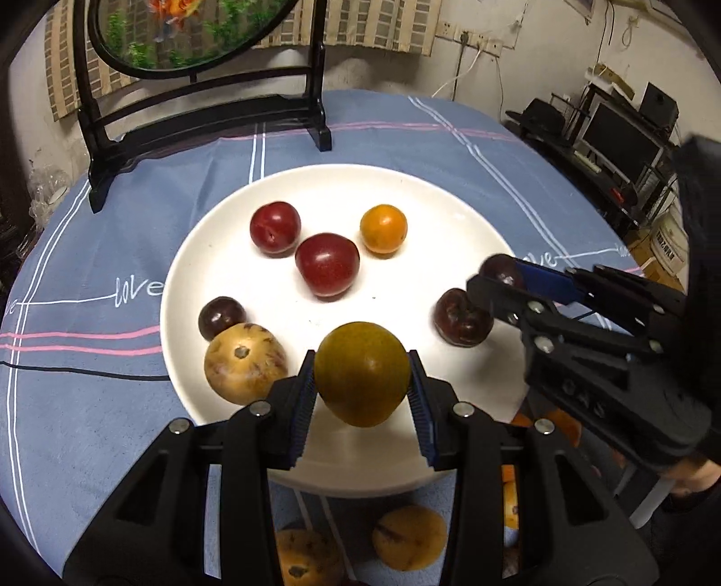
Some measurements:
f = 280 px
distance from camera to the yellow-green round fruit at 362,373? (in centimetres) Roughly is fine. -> I'd say 9 centimetres.
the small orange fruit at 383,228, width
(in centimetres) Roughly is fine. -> That'd be about 4 centimetres.
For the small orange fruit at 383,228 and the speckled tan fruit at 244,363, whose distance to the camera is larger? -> The small orange fruit.
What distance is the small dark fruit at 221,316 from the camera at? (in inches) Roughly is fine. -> About 6 inches.
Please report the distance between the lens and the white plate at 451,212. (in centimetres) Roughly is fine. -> Roughly 23 centimetres.
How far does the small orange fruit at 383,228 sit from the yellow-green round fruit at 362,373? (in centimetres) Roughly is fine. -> I get 13 centimetres.
